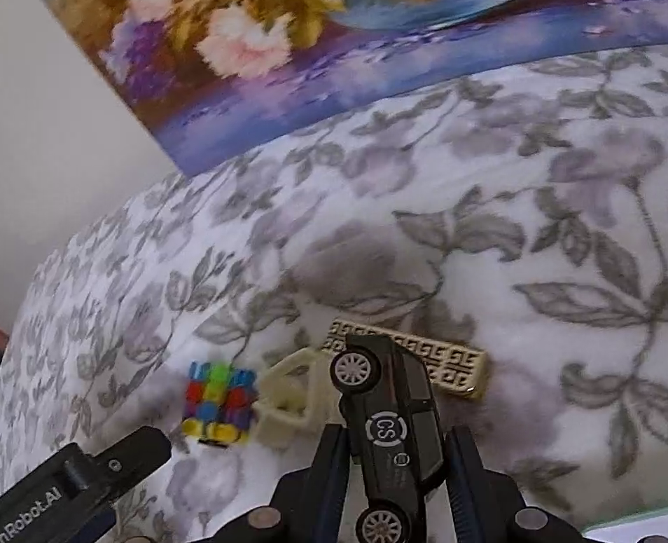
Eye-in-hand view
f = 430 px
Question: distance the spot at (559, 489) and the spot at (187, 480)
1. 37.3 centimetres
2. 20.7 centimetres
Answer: 2

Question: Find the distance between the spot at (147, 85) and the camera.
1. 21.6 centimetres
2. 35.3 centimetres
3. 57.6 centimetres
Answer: 2

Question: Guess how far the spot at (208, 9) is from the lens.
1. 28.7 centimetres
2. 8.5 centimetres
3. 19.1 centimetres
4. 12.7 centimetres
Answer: 1

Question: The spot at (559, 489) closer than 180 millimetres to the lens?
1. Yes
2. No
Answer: 1

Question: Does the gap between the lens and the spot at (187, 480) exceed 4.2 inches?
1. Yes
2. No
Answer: 1

